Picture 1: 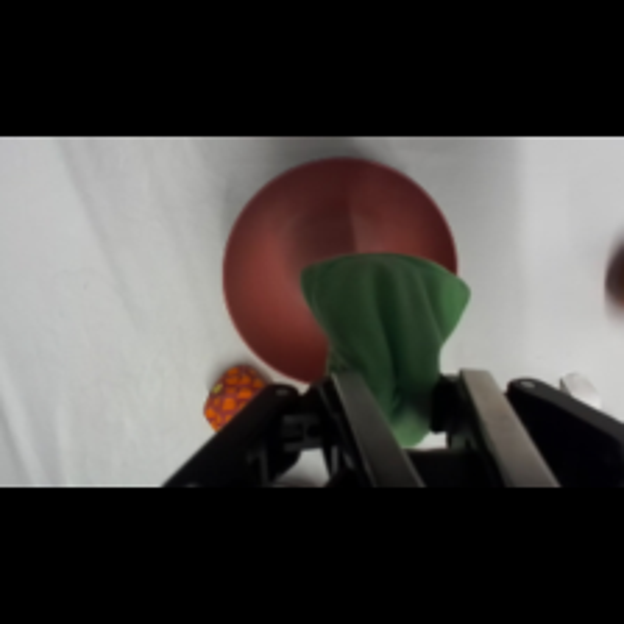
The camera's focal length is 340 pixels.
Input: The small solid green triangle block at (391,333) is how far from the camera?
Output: 13.0 cm
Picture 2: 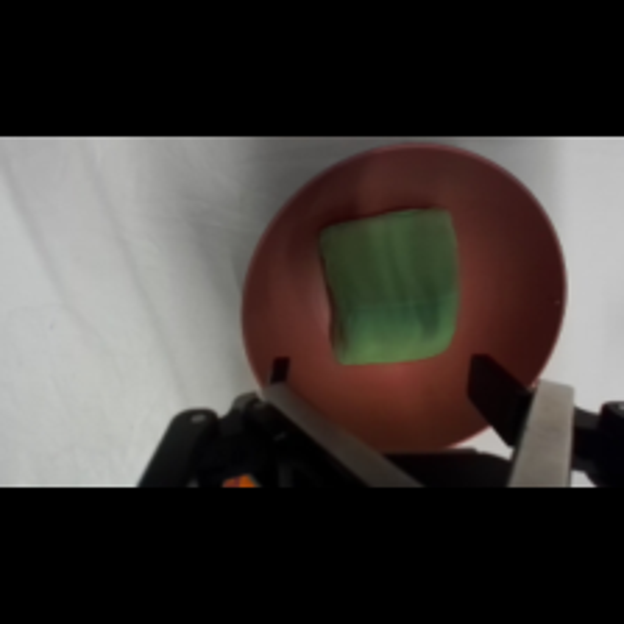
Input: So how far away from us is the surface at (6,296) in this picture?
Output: 22.2 cm
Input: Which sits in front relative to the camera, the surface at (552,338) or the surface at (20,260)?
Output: The surface at (552,338)
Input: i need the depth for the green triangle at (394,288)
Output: 18.5 cm
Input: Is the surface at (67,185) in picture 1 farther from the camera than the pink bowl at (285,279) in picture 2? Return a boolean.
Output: True
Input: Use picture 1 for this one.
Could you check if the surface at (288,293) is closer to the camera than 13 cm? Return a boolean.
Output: False
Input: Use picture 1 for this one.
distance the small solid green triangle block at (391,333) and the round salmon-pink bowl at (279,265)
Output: 18.3 cm
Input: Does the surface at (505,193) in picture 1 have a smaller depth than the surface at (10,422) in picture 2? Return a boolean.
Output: False
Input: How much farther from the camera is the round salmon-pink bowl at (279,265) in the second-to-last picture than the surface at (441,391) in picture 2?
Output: 7.1 cm
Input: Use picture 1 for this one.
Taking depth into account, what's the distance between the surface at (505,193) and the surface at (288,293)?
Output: 20.5 cm
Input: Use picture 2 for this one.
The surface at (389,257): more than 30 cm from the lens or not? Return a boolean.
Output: False
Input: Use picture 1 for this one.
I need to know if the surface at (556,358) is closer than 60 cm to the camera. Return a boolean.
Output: True
